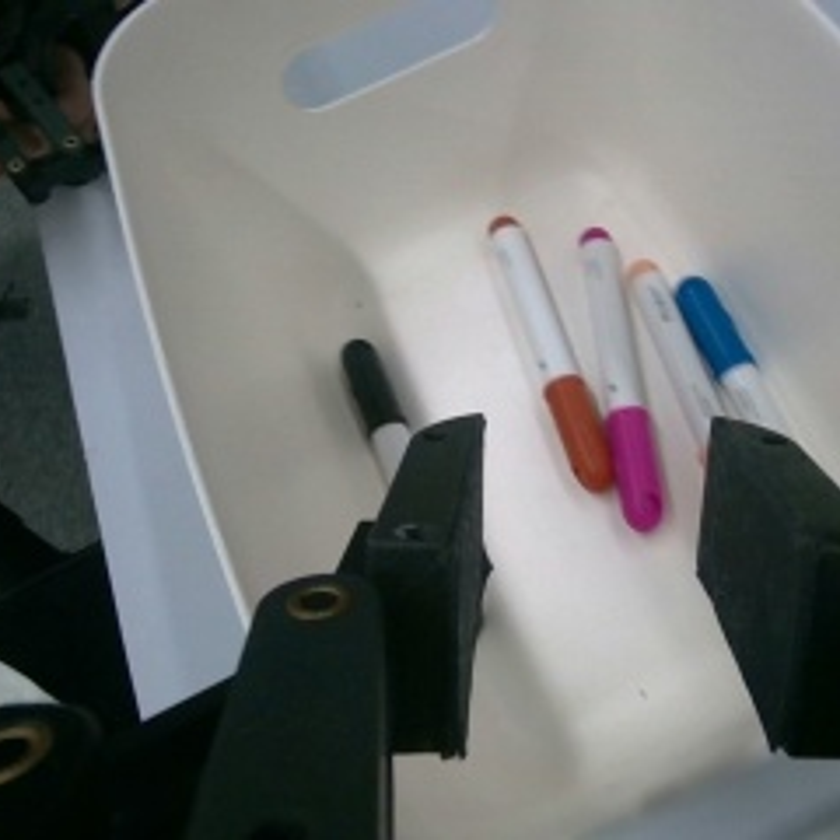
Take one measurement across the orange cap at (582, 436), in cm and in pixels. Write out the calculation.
True size: about 4.5 cm
Edge pixels: (562, 380), (602, 488)
Apparent size = sqrt((602 - 562)^2 + (488 - 380)^2) = 115 px
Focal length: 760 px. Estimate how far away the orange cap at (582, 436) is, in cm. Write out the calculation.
Distance = focal length * true size / apparent size = 760 * 4.5 / 115 = 29.7 cm
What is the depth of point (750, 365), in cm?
29.1
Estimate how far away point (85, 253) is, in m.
0.39
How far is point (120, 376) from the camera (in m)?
0.35
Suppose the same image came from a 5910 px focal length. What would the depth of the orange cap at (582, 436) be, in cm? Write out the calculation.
Distance = focal length * true size / apparent size = 5910 * 4.5 / 115 = 231.3 cm
